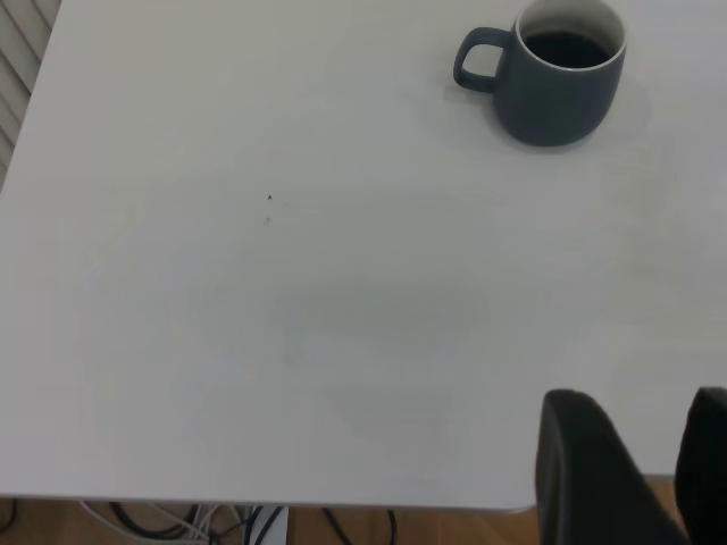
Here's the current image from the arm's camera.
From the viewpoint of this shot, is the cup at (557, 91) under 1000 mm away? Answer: yes
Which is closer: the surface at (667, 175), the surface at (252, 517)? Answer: surface at (667, 175)
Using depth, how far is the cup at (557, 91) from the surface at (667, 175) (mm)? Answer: 121
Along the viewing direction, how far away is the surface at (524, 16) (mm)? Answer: 525
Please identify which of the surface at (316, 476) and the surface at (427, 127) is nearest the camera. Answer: surface at (316, 476)
